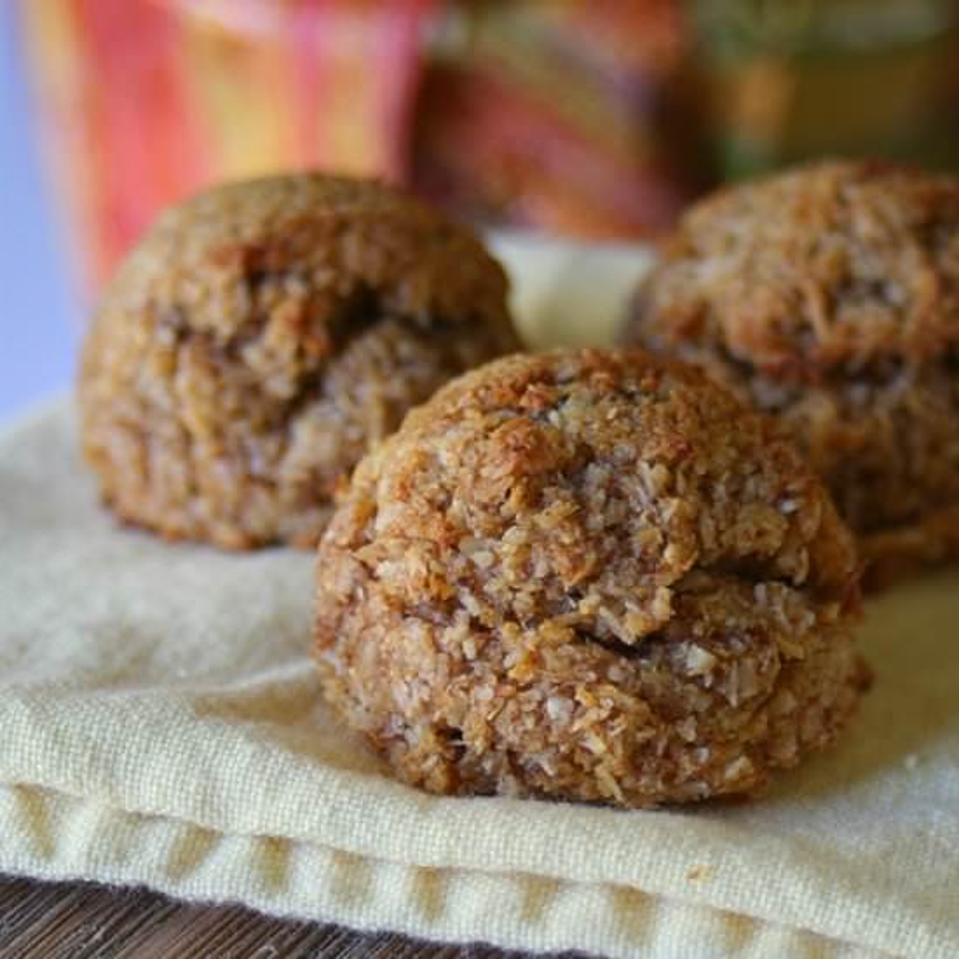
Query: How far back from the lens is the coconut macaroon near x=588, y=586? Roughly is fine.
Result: Approx. 0.21 m.
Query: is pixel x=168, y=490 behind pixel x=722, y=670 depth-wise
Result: Yep.
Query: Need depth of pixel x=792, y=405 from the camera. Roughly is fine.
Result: Approx. 0.25 m.
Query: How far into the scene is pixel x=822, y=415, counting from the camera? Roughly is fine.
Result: Approx. 0.25 m.
